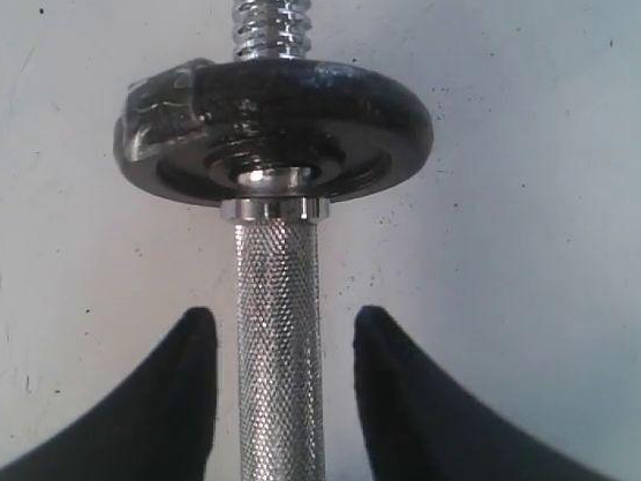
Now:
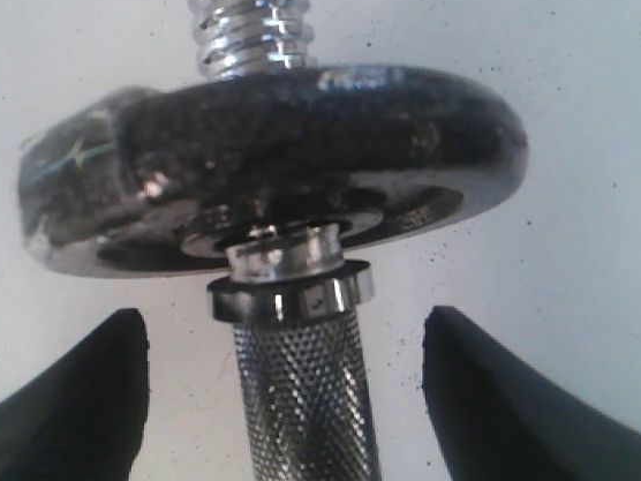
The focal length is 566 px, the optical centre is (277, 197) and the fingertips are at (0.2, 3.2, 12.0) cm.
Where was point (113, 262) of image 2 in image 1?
[162, 179]
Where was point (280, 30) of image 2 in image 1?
[289, 39]
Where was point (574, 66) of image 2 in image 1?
[501, 95]
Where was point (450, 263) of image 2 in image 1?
[394, 227]
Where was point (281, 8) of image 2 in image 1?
[292, 26]
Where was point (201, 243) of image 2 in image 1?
[222, 169]
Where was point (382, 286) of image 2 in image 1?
[342, 237]
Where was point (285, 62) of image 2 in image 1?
[289, 59]
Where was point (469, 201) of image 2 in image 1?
[396, 163]
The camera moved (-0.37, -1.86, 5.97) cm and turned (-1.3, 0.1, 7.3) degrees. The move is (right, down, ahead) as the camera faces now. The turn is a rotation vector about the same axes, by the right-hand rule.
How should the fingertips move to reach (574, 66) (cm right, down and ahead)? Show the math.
In image 1: (501, 95)
Lens distortion: small
Corrected for the turn = (501, 95) rotated by (1.3, -0.1, -7.3) degrees = (485, 54)
Parallax in x = 485 - 574 = -89 px
Pixels from centre = 485 - 277 = 208 px
Depth = (focal length * move right - pixels from centre * move ahead) / parallax = (566 * (-0.37) - 208 * 5.97) / (-89) = (-209.42 - 1241.76) / (-89) = -1451.18 / (-89) = 16.3 cm
Right of the camera = (x - centre x) * depth / focal length = (574 - 277) * 16.3 / 566 = 8.6 cm
Down from the camera = (y - centre y) * depth / focal length = (66 - 197) * 16.3 / 566 = -3.8 cm
Offset = (right, down, depth) - fingertips = (8.6, -3.8, 16.3) - (0.2, 3.2, 12.0) = (8.4, -7.0, 4.3) cm
Between the fingers? no
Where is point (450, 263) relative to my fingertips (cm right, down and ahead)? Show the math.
In image 1: (394, 227)
Lens distortion: small
Corrected for the turn = (394, 227) rotated by (1.3, -0.1, -7.3) degrees = (395, 199)
Parallax in y = 199 - 263 = -64 px
Pixels from centre = 199 - 197 = 2 px
Depth = (focal length * move down - pixels from centre * move ahead) / parallax = (566 * (-1.86) - 2 * 5.97) / (-64) = (-1052.76 - 11.94) / (-64) = -1064.7 / (-64) = 16.6 cm
Right of the camera = (x - centre x) * depth / focal length = (450 - 277) * 16.6 / 566 = 5.1 cm
Down from the camera = (y - centre y) * depth / focal length = (263 - 197) * 16.6 / 566 = 1.9 cm
Offset = (right, down, depth) - fingertips = (5.1, 1.9, 16.6) - (0.2, 3.2, 12.0) = (4.9, -1.3, 4.6) cm
Between the fingers? no
